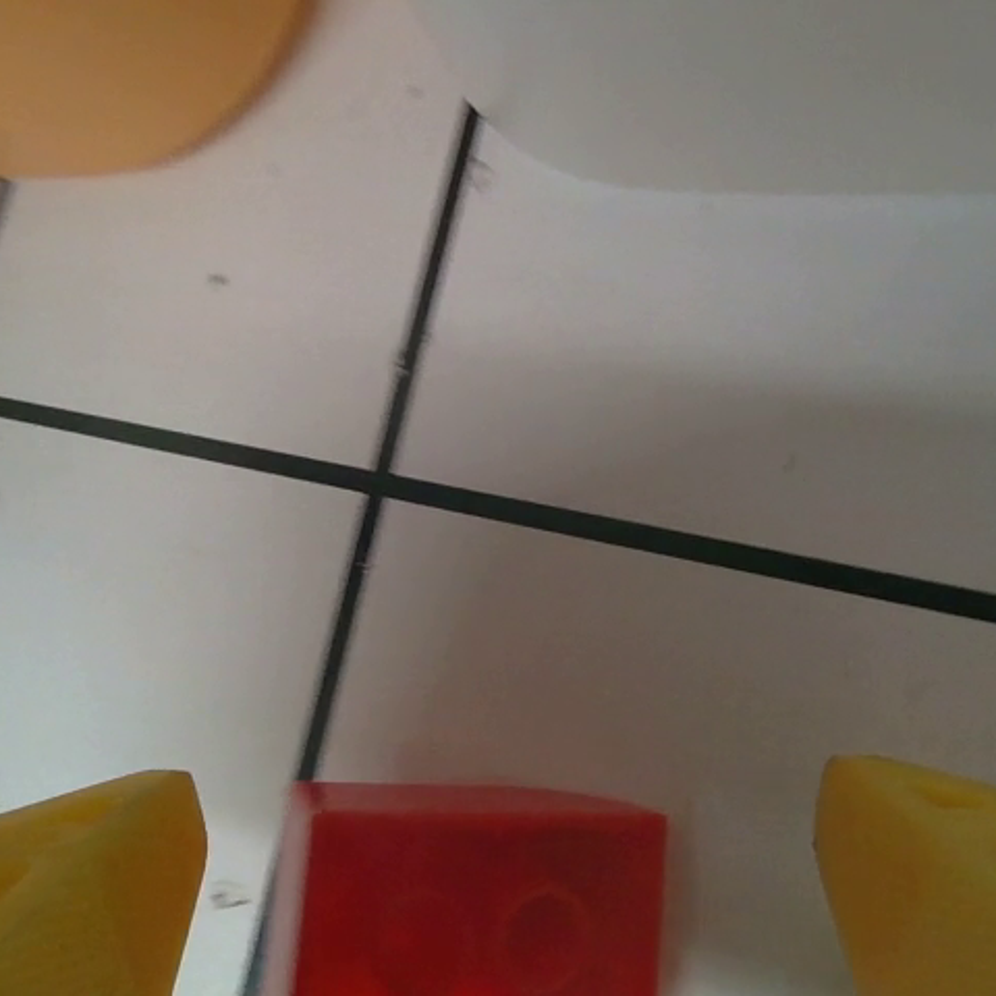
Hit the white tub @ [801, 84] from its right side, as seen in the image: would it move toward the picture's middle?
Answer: yes
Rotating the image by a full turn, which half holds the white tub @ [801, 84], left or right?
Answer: right
